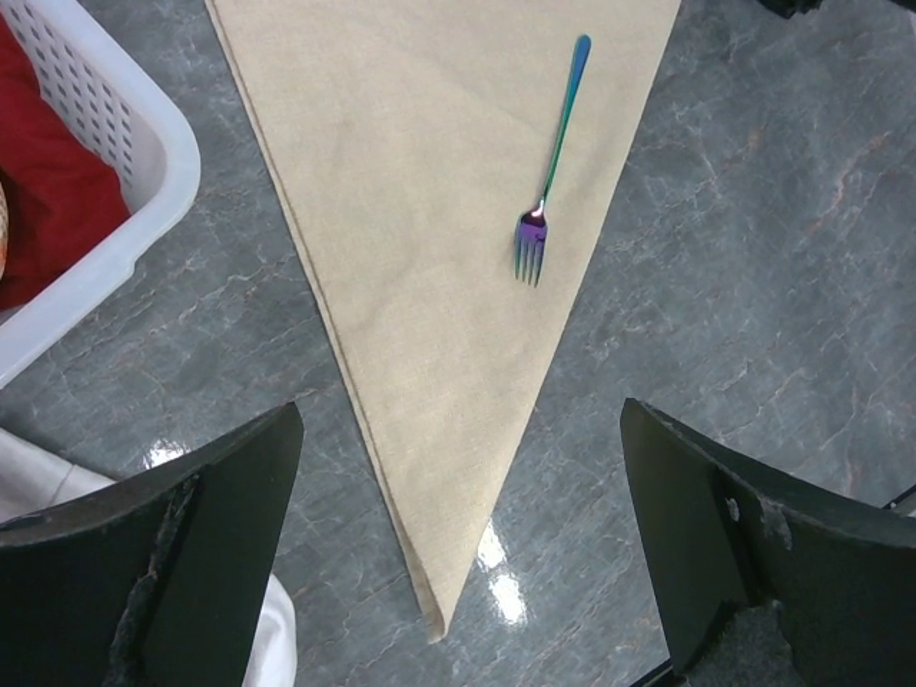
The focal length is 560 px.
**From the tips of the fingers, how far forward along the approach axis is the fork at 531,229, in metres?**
Around 0.245 m to go.

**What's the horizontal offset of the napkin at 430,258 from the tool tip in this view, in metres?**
Maybe 0.022 m left.

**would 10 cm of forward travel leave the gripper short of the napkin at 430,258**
Yes.

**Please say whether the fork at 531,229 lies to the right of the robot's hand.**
Yes.

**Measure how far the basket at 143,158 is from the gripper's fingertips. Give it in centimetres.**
My estimate: 22.0 cm.

